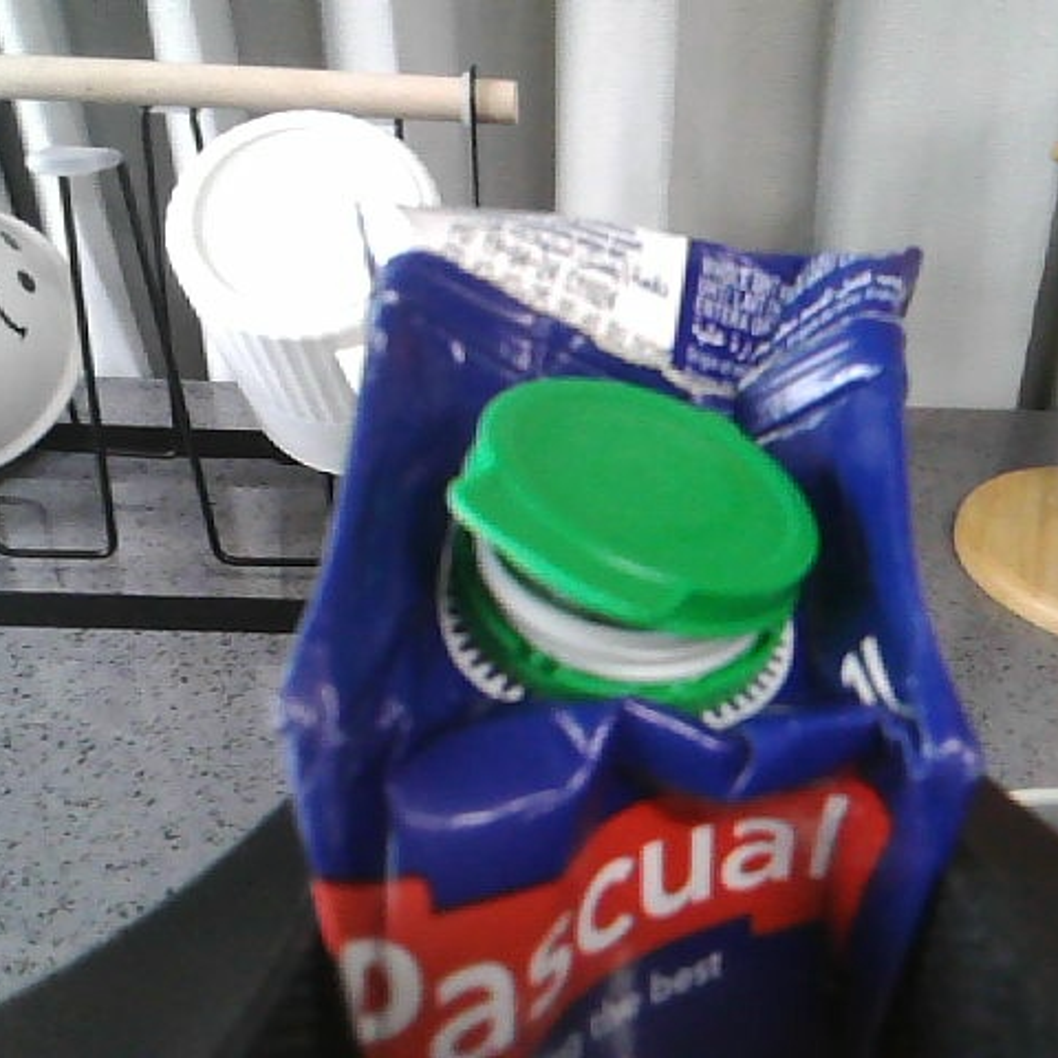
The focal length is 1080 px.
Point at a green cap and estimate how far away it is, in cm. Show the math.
Location: (620, 494)
Edge pixels: (475, 440), (803, 575)
Size in the image = sqrt((803 - 475)**2 + (575 - 440)**2) = 355 px
Physical size ~ 2.6 cm
Distance from the camera = focal length * physical size / size in the image = 1080 * 2.6 / 355 = 7.9 cm
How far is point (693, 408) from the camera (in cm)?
9.2
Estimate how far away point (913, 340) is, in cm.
55.5
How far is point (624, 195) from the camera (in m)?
0.516
